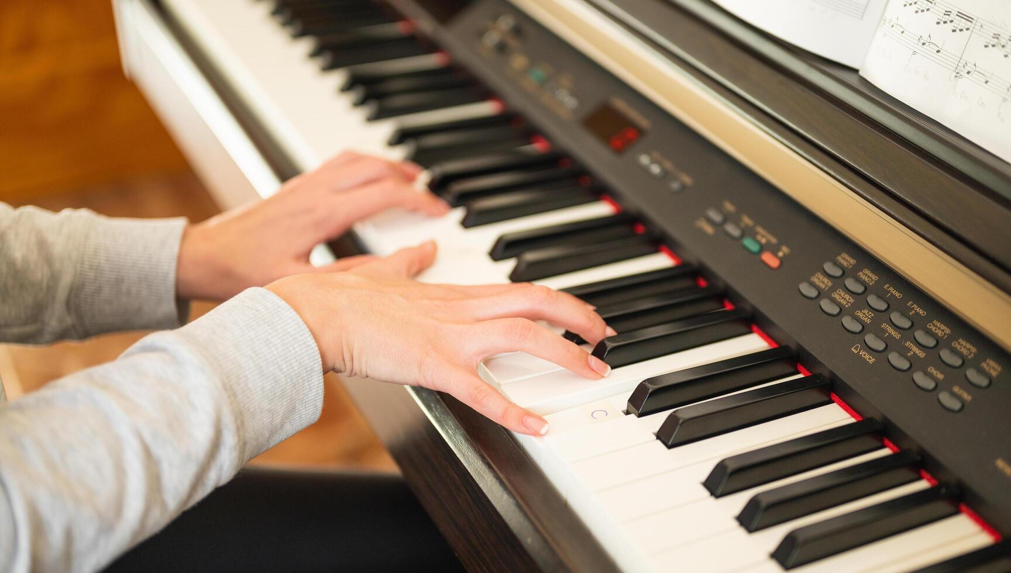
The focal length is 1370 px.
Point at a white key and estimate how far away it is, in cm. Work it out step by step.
Pixel: (694, 489)
Edge pixels: (602, 503), (890, 451)
Apparent span = sqrt((890 - 602)**2 + (503 - 451)**2) = 293 px
Actual span ~ 12.7 cm
Depth = focal length * actual span / apparent span = 1370 * 12.7 / 293 = 59.4 cm
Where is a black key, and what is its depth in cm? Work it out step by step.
Pixel: (744, 410)
Edge pixels: (657, 435), (831, 386)
Apparent span = sqrt((831 - 657)**2 + (435 - 386)**2) = 181 px
Actual span ~ 8.4 cm
Depth = focal length * actual span / apparent span = 1370 * 8.4 / 181 = 63.6 cm
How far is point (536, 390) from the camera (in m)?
0.65
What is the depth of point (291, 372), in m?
0.64
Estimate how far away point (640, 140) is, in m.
0.78
